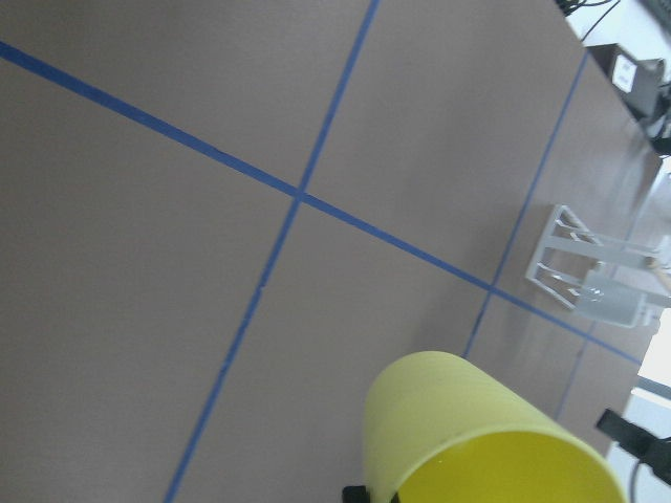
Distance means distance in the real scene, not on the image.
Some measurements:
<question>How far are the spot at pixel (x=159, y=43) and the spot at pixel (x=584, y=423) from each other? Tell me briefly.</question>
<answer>About 114.1 cm apart.</answer>
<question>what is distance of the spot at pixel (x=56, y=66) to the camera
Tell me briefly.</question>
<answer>34.7 cm from the camera.</answer>
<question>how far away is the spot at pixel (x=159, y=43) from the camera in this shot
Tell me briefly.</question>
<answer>It's 38.6 cm away.</answer>
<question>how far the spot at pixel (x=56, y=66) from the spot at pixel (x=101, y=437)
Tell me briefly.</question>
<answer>Straight line: 30.4 cm.</answer>
